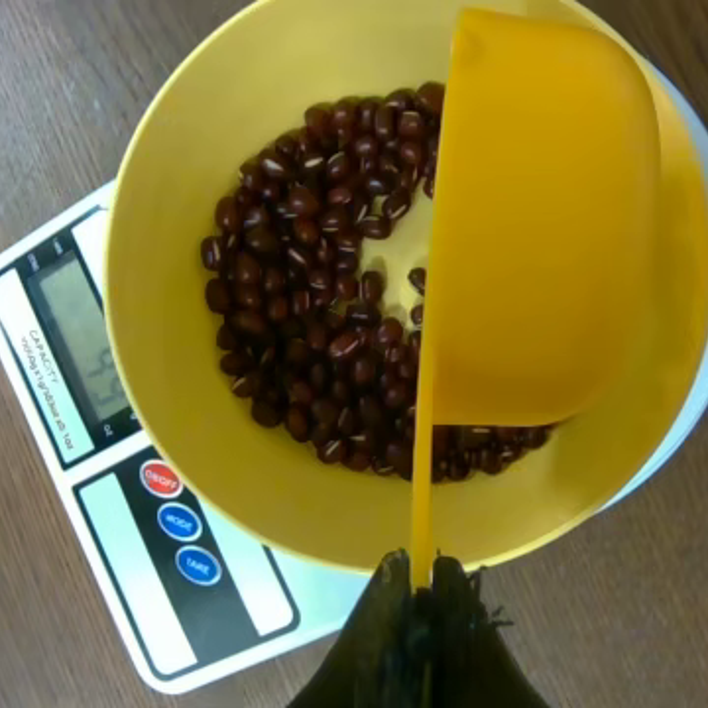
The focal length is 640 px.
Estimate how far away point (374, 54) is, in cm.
14.5
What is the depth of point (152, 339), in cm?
13.8
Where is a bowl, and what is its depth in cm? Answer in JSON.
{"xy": [303, 52], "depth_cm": 14.0}
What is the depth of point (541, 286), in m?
0.097
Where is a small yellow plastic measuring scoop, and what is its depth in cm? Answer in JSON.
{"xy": [547, 164], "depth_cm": 9.6}
